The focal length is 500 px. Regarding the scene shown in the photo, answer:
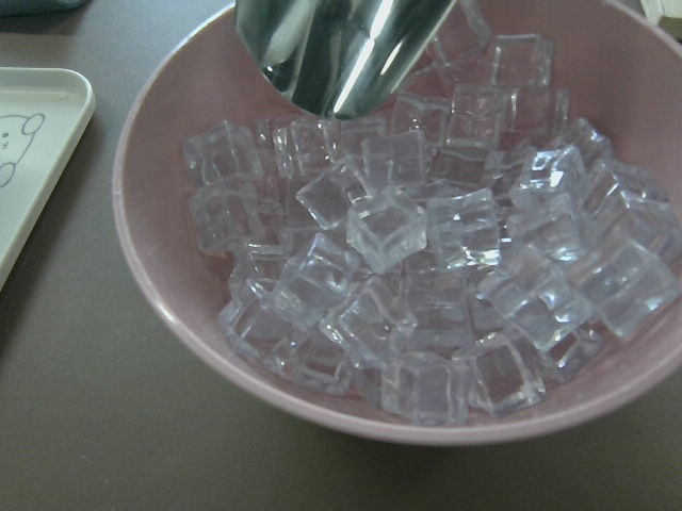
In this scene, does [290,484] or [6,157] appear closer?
[290,484]

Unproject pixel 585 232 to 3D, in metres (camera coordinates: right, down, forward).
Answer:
(0.082, -0.009, 0.166)

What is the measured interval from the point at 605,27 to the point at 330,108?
0.118 m

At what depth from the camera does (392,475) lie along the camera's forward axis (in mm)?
198

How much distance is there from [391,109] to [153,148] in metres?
0.106

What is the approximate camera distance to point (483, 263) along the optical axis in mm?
180

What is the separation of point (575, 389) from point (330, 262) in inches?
3.53

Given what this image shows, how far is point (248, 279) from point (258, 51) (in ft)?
0.262

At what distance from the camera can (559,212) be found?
0.551ft

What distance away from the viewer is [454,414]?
159 mm

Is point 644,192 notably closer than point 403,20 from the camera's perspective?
No

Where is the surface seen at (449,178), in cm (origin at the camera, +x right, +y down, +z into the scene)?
(4.6, -3.5, 21.4)

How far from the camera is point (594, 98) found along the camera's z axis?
0.683 feet

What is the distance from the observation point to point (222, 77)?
0.670 ft

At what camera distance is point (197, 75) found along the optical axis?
0.196 meters

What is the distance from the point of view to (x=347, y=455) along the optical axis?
20.3 centimetres

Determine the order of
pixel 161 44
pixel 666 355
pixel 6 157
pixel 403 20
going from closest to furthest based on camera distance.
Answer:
pixel 666 355 < pixel 403 20 < pixel 6 157 < pixel 161 44

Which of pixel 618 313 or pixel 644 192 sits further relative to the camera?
pixel 644 192

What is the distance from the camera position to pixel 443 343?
0.176m

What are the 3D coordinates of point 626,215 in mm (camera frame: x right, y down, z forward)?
(98, -15, 171)

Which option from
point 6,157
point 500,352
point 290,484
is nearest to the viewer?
point 500,352

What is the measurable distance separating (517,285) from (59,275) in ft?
0.733

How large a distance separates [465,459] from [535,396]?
2.05 inches
